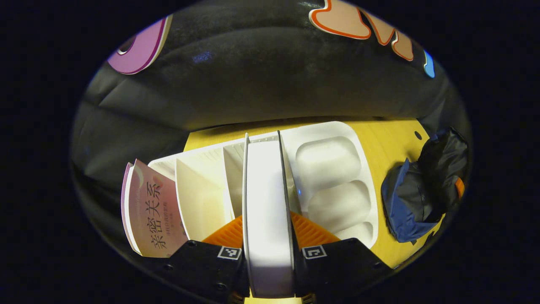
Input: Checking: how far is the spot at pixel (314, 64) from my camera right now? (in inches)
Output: 6.6 inches
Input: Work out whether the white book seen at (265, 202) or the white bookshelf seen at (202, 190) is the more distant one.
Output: the white bookshelf
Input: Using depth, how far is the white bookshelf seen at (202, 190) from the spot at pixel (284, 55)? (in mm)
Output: 289 millimeters
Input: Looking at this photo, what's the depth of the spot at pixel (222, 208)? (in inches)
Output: 10.7 inches
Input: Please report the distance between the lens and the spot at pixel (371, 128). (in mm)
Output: 369 millimeters
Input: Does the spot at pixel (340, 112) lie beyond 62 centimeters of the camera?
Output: no
